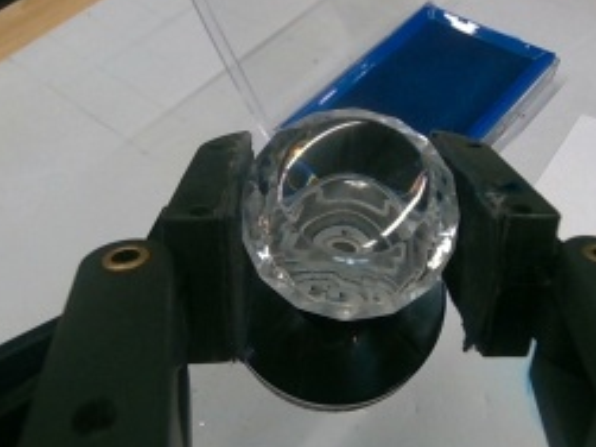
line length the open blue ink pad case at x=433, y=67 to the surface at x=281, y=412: 19.2 cm
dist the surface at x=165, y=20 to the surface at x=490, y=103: 23.0 cm
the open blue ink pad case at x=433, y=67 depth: 27.6 cm
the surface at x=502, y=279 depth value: 8.3 cm
